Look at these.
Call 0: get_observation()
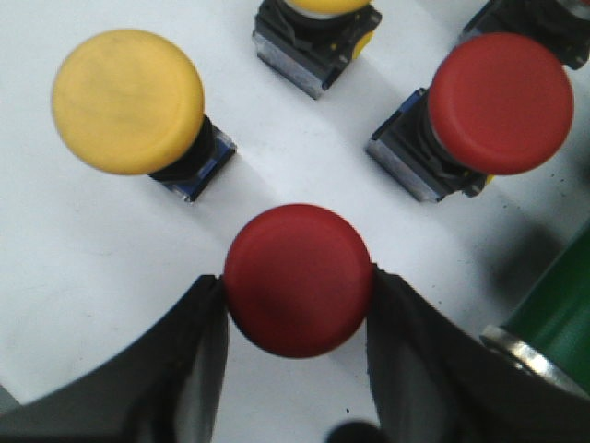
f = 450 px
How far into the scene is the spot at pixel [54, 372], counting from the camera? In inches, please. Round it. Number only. 7
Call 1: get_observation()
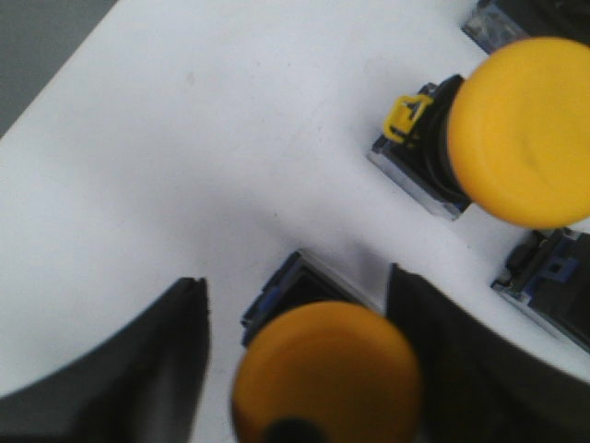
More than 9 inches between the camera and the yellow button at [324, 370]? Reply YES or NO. NO
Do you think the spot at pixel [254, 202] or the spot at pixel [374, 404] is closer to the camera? spot at pixel [374, 404]
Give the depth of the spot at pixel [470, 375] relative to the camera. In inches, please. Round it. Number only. 3
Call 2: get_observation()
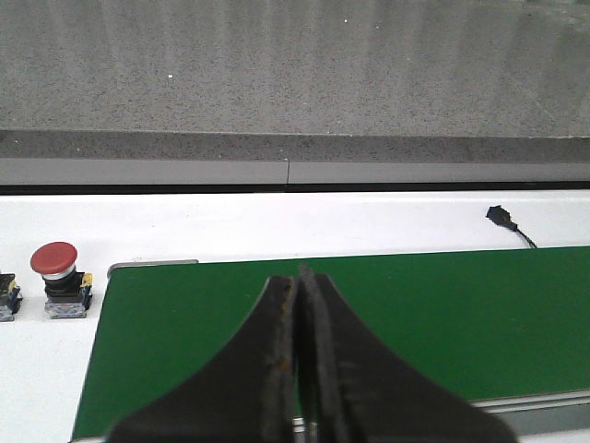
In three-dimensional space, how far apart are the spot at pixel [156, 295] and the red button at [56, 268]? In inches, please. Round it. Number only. 4
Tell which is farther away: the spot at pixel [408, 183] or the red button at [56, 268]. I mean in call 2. spot at pixel [408, 183]
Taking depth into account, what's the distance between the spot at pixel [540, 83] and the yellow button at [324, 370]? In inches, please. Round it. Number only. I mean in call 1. 3
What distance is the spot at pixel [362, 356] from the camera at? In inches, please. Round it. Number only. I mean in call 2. 3
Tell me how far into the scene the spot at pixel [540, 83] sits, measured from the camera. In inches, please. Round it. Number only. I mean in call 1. 4
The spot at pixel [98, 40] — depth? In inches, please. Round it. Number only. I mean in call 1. 6
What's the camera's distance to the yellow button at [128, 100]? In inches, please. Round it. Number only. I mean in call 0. 5
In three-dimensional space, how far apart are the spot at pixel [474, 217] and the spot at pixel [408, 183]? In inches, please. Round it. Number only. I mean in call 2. 4
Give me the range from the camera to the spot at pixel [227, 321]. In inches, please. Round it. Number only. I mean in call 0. 5
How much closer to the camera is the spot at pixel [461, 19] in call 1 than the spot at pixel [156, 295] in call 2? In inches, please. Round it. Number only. 9
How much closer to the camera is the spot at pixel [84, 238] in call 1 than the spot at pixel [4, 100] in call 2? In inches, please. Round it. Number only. 16
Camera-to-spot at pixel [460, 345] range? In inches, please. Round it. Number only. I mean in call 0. 3
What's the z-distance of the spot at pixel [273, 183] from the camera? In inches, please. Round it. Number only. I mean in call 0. 8
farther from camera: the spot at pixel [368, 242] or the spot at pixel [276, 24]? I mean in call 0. spot at pixel [368, 242]
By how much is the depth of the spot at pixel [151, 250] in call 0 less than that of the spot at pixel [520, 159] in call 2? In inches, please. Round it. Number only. 17
